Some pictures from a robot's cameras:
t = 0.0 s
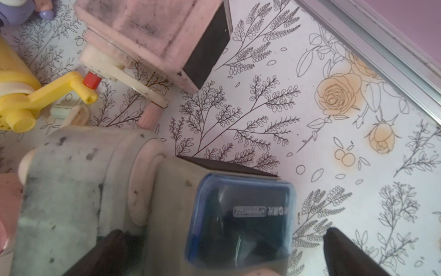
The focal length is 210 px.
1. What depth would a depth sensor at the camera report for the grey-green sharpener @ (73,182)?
4.4 inches
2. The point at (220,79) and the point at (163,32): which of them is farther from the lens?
the point at (220,79)
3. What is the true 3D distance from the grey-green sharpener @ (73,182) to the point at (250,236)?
3.6 inches
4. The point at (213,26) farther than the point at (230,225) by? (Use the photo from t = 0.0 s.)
1.1 inches
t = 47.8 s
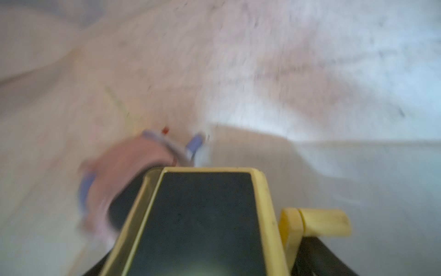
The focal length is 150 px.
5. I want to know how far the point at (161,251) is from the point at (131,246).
0.5 inches
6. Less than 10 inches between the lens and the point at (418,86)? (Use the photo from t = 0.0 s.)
yes
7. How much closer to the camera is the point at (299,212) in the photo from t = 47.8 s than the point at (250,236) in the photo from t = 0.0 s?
1.2 inches
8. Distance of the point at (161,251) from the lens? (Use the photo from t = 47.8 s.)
2.1 inches
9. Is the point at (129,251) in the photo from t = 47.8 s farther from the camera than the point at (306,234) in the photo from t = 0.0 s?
no
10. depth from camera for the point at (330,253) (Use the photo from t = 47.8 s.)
2.2 inches
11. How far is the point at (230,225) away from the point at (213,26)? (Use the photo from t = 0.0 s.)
4.0 inches
